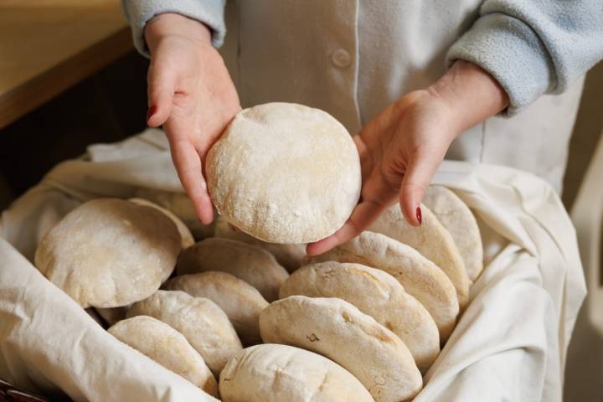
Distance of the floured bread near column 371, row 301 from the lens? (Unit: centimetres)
74.9
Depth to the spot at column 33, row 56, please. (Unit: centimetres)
106.7
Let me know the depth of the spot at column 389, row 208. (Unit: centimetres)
83.9
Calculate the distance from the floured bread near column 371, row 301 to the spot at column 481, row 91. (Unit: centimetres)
24.2
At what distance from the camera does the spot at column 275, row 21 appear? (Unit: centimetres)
95.4
